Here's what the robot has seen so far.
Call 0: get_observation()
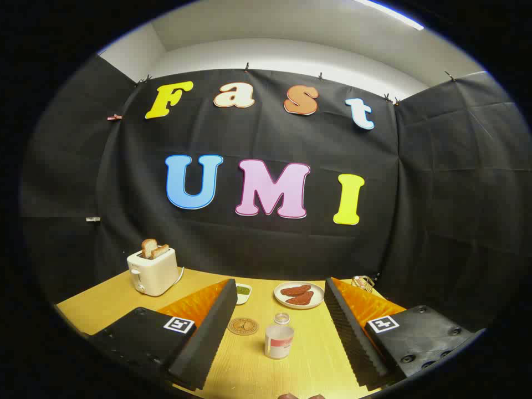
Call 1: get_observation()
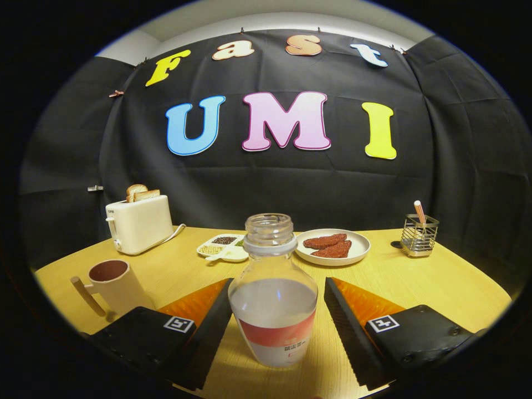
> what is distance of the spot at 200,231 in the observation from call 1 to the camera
Around 64.9 cm.
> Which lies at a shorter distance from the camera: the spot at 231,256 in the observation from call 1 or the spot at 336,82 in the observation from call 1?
The spot at 231,256 in the observation from call 1.
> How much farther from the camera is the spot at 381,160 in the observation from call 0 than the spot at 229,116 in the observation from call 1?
20.4 cm.
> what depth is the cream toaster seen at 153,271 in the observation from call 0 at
Around 48.3 cm.
